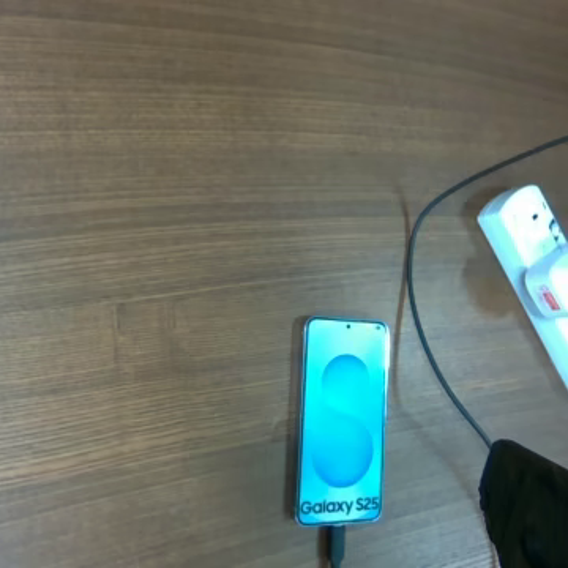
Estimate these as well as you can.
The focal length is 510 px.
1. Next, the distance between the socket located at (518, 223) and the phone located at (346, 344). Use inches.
roughly 7.4 inches
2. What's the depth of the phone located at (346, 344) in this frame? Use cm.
Approximately 37.1 centimeters.
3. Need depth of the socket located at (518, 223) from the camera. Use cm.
It's roughly 42.3 centimeters from the lens.
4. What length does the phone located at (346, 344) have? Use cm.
I'd guess 14.2 centimeters.
